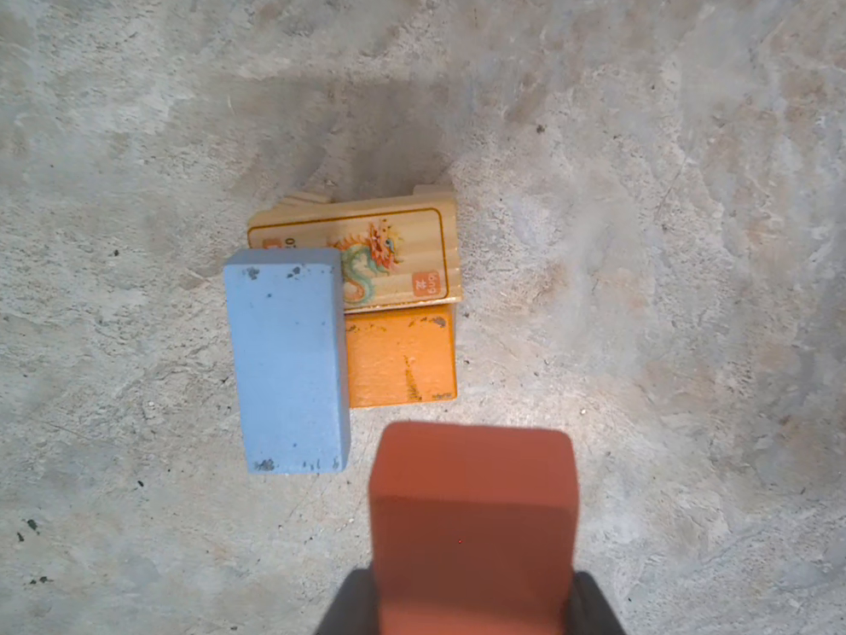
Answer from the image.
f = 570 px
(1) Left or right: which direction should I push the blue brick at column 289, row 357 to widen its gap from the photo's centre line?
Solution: left
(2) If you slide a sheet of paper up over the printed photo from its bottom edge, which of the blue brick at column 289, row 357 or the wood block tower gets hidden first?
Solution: the blue brick
